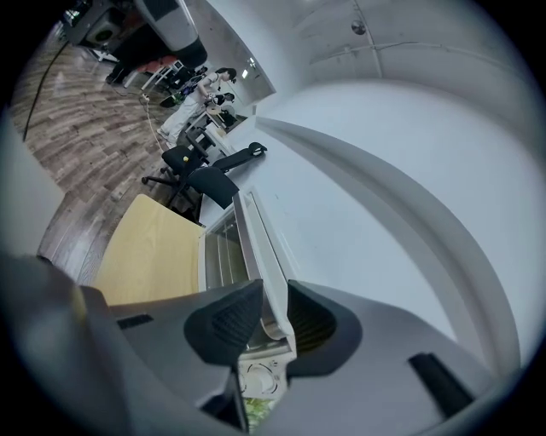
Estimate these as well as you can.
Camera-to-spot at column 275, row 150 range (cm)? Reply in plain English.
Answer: Depth: 128.3 cm.
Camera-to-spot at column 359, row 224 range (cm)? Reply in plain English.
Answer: Depth: 54.7 cm.
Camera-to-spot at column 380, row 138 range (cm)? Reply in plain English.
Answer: Depth: 50.7 cm.
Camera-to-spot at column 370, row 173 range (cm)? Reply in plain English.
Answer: Depth: 58.8 cm.
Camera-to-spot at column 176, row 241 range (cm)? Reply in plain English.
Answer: Depth: 32.1 cm.
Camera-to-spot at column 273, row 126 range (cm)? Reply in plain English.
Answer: Depth: 169.9 cm.
